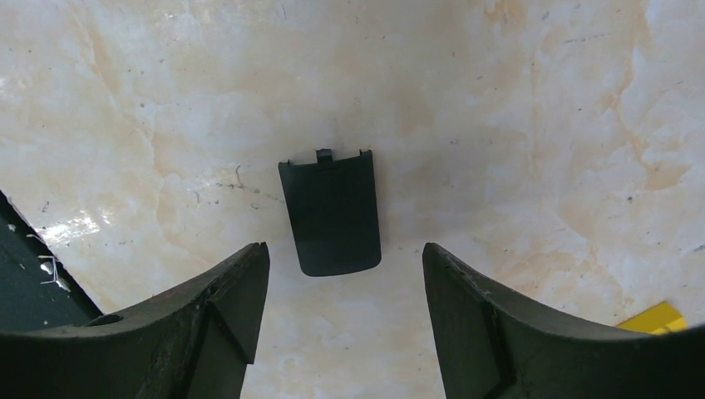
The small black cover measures 1.5 in across.
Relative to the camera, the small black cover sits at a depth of 5.9 in.
